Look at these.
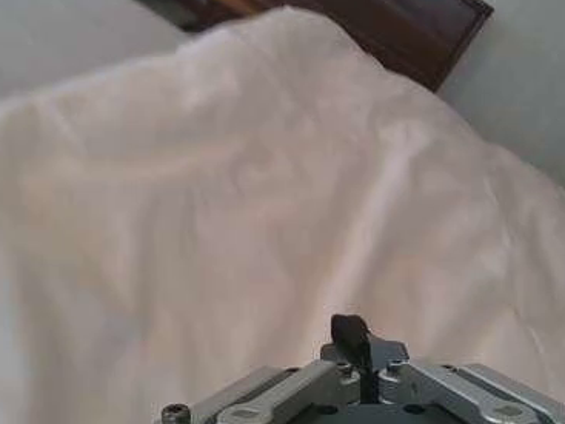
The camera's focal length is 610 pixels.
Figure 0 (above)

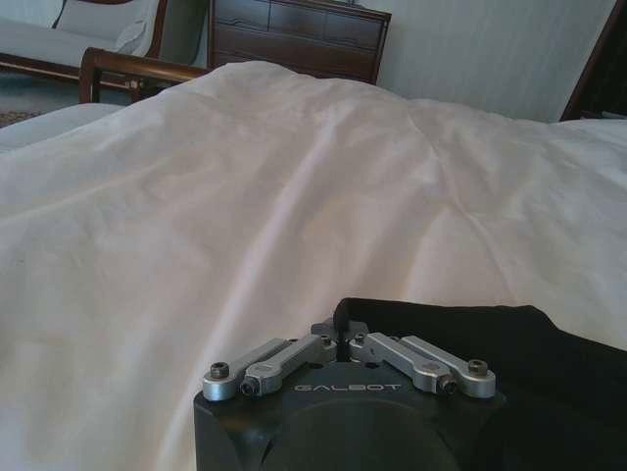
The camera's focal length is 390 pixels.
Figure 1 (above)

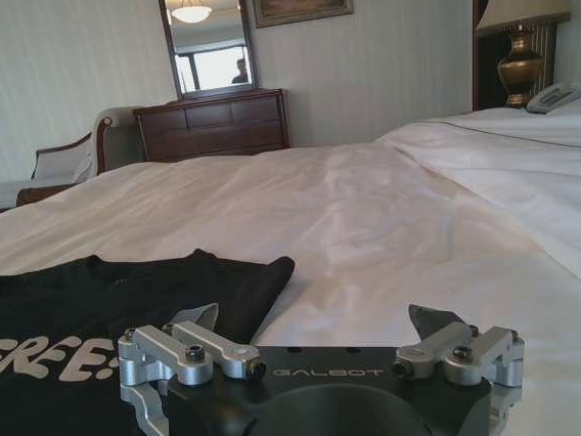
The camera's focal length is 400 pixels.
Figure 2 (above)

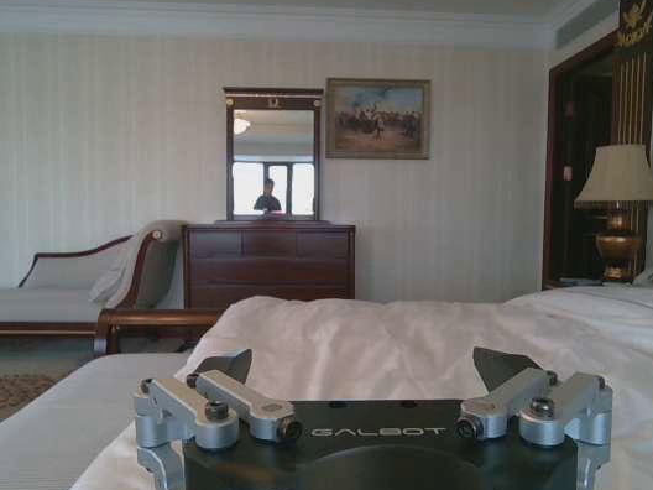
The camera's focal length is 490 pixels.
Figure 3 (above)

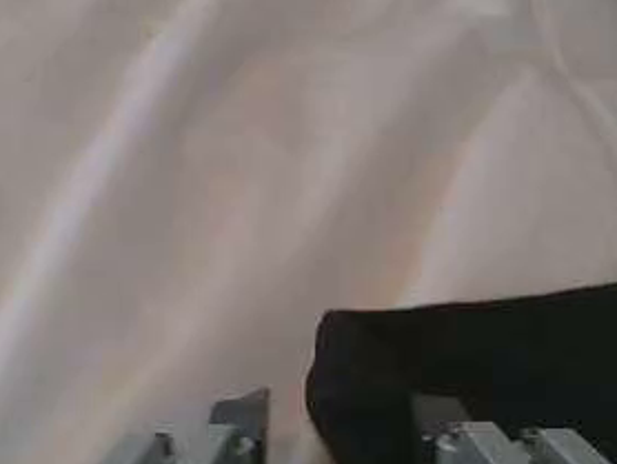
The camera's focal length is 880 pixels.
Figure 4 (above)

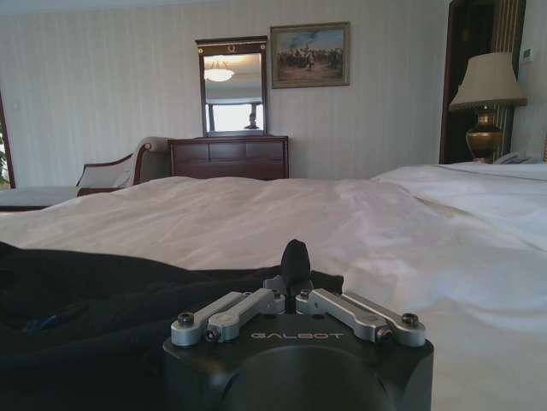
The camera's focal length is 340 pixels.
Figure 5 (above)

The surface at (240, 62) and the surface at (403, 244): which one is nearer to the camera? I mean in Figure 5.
The surface at (403, 244)
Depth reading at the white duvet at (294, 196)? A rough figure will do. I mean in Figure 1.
39 cm
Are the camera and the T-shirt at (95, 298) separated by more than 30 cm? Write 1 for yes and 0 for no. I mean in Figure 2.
1
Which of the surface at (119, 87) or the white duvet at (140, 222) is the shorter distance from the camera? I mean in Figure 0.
The white duvet at (140, 222)
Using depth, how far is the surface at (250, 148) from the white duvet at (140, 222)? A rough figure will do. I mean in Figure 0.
21 cm
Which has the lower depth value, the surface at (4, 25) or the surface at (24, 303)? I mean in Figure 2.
The surface at (24, 303)
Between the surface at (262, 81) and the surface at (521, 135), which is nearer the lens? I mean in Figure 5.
The surface at (521, 135)
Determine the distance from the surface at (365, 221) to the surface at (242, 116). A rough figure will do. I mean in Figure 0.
16 cm
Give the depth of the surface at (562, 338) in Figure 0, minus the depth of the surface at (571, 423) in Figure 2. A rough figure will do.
37 cm
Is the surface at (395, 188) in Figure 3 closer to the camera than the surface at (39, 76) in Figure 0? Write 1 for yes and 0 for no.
0
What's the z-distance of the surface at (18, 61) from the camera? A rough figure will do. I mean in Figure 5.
373 cm
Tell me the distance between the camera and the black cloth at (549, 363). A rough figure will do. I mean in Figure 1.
22 cm
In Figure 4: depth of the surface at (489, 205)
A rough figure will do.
32 cm
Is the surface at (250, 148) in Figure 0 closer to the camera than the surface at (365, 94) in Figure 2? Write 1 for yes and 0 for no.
1
